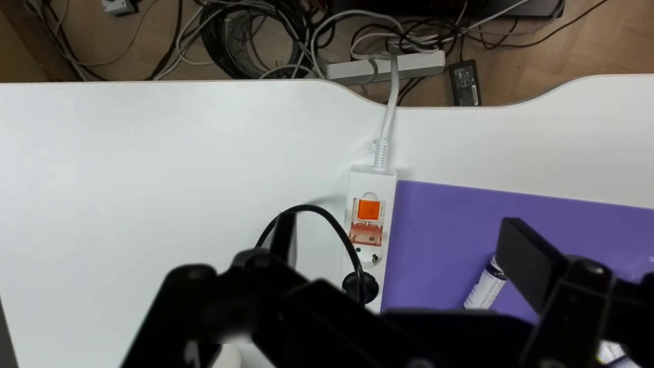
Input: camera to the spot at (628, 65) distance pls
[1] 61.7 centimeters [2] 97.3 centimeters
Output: 2
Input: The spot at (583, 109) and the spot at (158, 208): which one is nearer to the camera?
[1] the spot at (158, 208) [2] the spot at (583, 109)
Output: 2
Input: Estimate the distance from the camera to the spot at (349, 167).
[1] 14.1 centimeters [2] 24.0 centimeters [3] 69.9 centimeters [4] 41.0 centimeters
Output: 4
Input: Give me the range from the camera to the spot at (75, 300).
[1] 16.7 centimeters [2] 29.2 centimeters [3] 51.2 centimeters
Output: 3
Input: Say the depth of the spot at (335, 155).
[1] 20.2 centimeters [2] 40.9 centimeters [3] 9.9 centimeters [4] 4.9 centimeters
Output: 2
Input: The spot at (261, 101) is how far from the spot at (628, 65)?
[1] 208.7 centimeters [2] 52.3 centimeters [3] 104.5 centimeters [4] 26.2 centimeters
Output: 3
